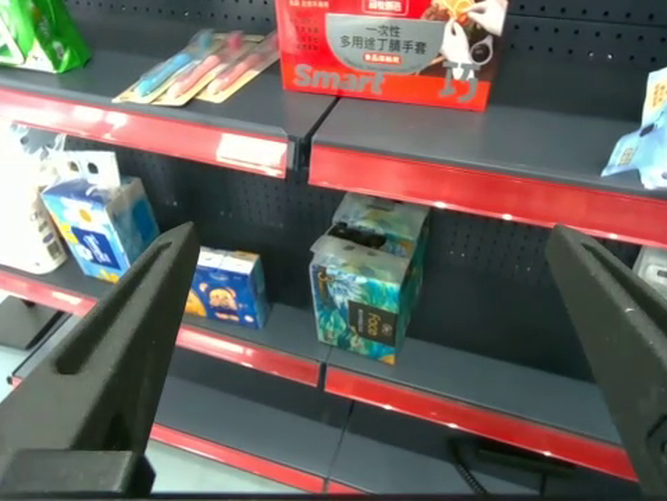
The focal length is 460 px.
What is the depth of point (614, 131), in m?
0.461
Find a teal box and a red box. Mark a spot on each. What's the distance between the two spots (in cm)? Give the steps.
Teal box: pixel (102, 216), depth ≈ 69.1 cm
Red box: pixel (405, 50), depth ≈ 46.9 cm
Difference in the image plane ≈ 45.2 cm
Depth difference = 69.1 - 46.9 = 22.2 cm
Distance = sqrt(difference in the image plane^2 + depth difference^2) = sqrt(45.2^2 + 22.2^2) = 50.4 cm
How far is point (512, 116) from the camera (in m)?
0.484
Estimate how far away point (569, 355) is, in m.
0.730
